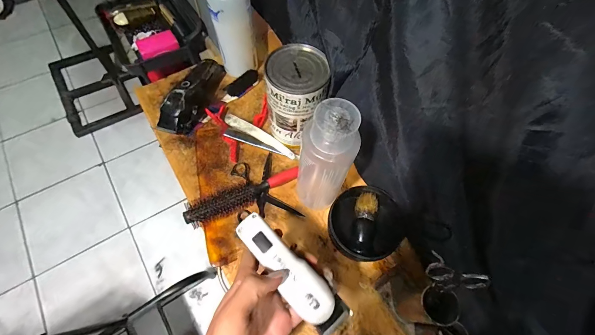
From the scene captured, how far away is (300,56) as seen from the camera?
14.68 inches

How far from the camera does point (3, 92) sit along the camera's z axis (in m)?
1.772

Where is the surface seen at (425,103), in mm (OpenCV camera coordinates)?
(121, -60, 264)

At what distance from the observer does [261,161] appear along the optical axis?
0.456 m

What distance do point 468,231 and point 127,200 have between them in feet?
5.155

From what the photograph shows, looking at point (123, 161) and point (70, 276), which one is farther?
point (123, 161)

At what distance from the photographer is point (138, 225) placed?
1.334 metres

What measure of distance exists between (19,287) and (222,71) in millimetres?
1406

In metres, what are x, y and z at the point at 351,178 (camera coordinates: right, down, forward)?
(0.085, 0.018, 0.441)

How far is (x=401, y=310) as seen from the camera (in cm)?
35.1

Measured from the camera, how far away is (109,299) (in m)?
1.173

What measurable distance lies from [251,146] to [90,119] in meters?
1.666

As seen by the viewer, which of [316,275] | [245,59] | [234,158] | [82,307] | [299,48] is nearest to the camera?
[316,275]

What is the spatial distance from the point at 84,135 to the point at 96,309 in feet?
3.176

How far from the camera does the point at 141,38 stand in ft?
3.243

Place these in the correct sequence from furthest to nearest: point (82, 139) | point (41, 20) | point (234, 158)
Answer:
point (41, 20)
point (82, 139)
point (234, 158)

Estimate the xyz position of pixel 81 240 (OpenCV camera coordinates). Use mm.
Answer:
(-998, 339, 1289)

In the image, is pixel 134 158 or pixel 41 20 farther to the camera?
pixel 41 20

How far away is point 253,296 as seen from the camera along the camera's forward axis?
0.227 m

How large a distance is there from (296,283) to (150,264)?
3.996ft

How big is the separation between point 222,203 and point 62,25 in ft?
7.938

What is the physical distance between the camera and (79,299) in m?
1.163

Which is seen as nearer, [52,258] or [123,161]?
[52,258]
